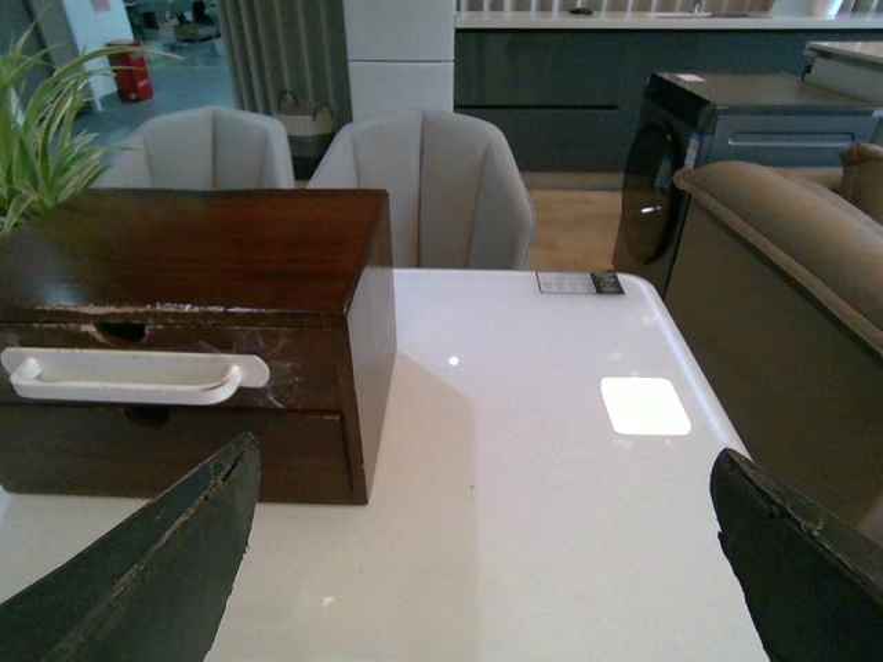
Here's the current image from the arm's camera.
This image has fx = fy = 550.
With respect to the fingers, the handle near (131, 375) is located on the left.
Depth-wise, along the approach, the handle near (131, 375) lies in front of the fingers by 11 inches.
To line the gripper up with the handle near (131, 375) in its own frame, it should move 10 inches left and 6 inches down.
